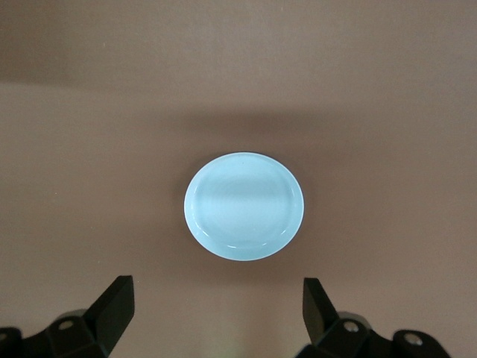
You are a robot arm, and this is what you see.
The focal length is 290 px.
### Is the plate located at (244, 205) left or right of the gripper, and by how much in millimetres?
Right by 19 mm.

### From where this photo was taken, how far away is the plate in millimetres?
459 mm.

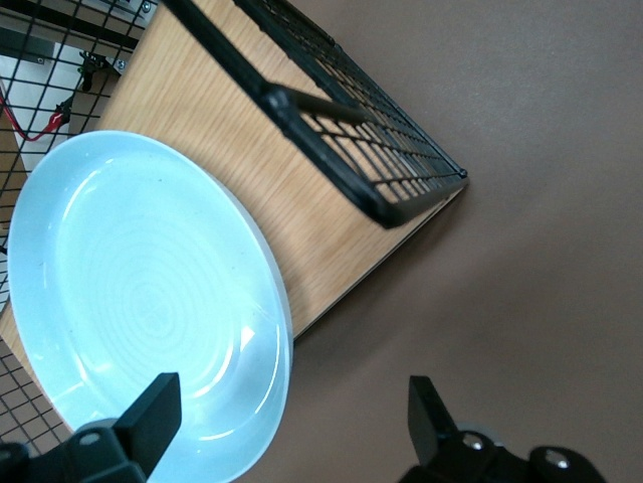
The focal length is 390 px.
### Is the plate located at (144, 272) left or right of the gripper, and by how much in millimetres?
Left by 86 mm.

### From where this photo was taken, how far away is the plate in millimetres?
210 mm.

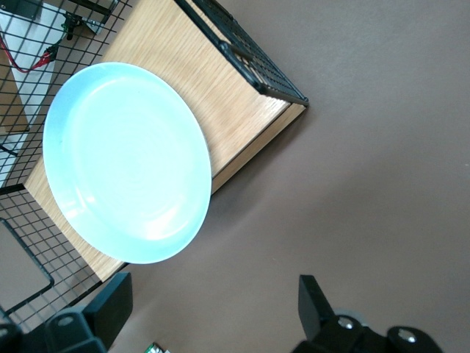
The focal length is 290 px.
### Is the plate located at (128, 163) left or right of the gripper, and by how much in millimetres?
Left by 95 mm.

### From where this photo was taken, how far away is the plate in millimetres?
279 mm.

